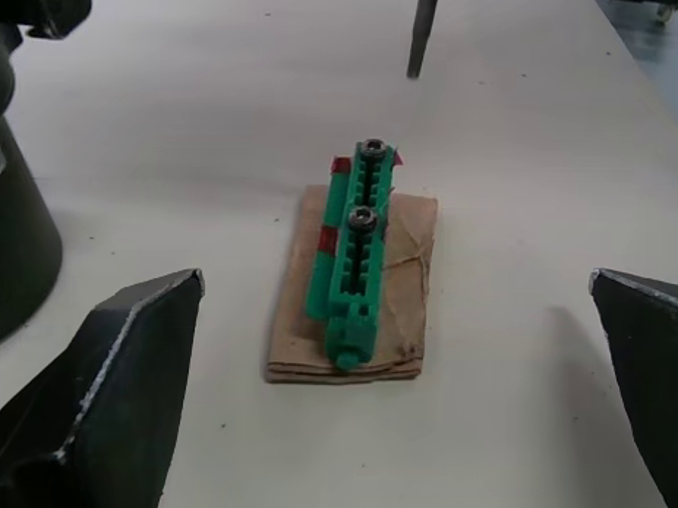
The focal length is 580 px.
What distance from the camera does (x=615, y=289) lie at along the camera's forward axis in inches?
3.61

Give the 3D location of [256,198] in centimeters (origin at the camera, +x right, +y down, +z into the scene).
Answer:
(-1.9, -1.3, 13.5)

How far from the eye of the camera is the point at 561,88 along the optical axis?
0.172 m

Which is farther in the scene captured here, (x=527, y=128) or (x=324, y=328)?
(x=527, y=128)

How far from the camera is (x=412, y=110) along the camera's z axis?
0.161 m

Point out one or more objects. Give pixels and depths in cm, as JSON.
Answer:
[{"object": "tan-and-green block", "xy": [360, 264], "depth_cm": 10.7}]

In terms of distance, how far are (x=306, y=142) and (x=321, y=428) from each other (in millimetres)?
79

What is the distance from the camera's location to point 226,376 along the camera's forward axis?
10.2cm

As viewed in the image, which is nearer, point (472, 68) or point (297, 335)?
point (297, 335)

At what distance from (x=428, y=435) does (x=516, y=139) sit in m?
0.089

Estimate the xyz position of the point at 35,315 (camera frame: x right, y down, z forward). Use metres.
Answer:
(-0.057, 0.012, 0.112)

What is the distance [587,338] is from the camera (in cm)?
10.8

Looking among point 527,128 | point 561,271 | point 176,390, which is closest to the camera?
point 176,390

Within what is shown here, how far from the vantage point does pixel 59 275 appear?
0.119 m

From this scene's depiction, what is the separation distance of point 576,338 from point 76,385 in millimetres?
85

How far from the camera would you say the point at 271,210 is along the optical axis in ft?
0.435

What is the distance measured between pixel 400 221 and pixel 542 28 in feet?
0.392

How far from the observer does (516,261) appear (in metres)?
0.122
